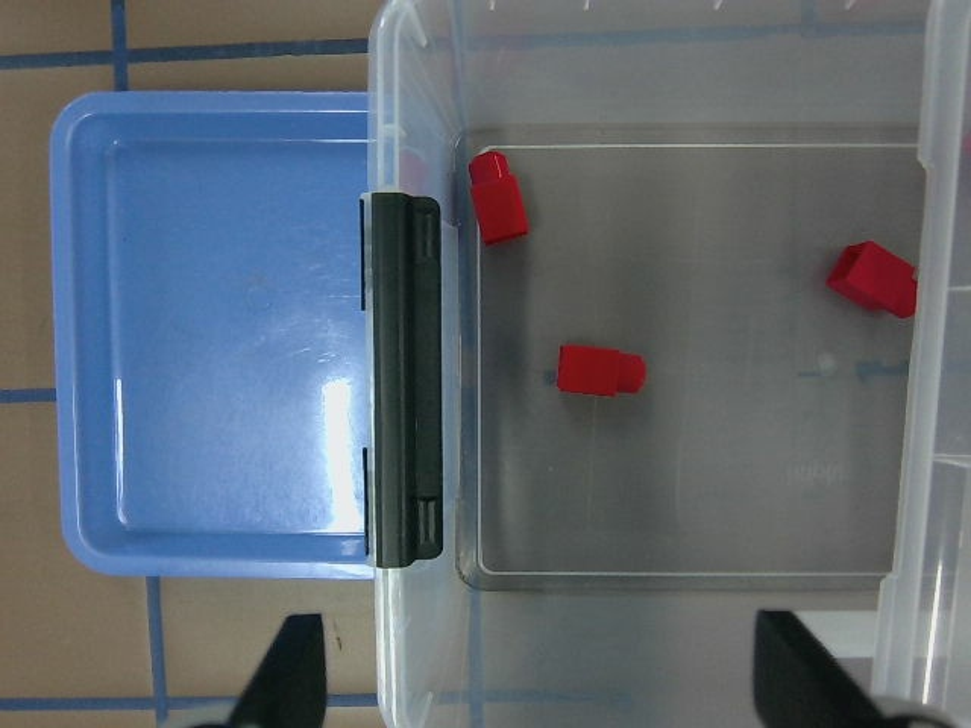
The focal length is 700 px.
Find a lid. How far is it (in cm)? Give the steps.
Position in the image: (214, 382)
Endpoints: (208, 93), (213, 574)
Apparent size = sqrt((213 - 208)^2 + (574 - 93)^2) = 481 px
Actual size ≈ 33.6 cm
Distance from the camera = focal length * actual size / apparent size = 700 * 33.6 / 481 = 48.9 cm
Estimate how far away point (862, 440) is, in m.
0.498
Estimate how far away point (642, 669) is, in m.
0.513
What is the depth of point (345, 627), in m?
0.522
